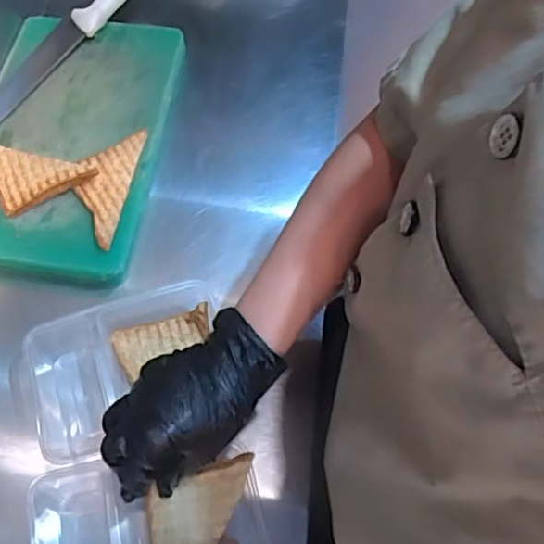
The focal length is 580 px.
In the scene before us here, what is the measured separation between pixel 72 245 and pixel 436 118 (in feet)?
1.163

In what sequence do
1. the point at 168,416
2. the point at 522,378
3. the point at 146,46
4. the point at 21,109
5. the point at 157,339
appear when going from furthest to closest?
the point at 146,46 → the point at 21,109 → the point at 157,339 → the point at 168,416 → the point at 522,378

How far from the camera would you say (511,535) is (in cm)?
24.3

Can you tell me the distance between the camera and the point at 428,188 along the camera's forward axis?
0.282 meters

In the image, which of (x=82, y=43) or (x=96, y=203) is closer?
(x=96, y=203)

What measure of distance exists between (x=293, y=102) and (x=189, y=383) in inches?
15.22

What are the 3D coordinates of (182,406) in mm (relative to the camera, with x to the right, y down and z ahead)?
(-62, 90, 394)

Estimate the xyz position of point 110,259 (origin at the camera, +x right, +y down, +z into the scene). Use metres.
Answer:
(-0.151, -0.011, 0.525)

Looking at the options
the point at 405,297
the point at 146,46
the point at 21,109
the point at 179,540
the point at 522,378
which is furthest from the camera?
the point at 146,46

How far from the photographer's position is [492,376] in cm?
23.5

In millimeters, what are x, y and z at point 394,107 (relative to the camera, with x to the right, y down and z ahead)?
(71, -101, 371)

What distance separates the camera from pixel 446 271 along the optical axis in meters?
0.251

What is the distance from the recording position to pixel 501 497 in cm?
24.2

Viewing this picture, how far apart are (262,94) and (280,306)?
0.341 metres

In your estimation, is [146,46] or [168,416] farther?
[146,46]

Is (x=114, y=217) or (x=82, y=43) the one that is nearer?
(x=114, y=217)

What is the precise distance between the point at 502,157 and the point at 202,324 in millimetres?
324

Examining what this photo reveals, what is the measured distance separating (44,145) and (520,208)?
0.490m

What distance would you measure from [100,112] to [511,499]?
1.728ft

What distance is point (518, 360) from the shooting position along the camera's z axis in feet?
0.750

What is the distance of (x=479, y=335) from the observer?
0.237m

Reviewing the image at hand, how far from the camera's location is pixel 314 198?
0.414 meters

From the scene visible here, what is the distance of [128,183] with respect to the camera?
1.820 ft
